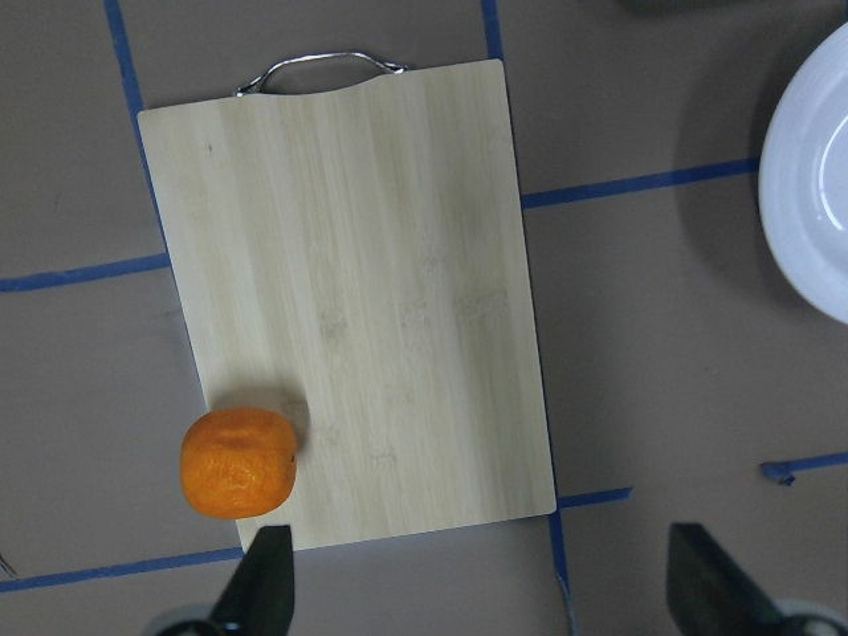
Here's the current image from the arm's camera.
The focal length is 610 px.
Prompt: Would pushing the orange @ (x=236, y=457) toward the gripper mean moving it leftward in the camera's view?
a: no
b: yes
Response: a: no

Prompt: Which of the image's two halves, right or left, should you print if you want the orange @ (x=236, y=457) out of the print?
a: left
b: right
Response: b: right

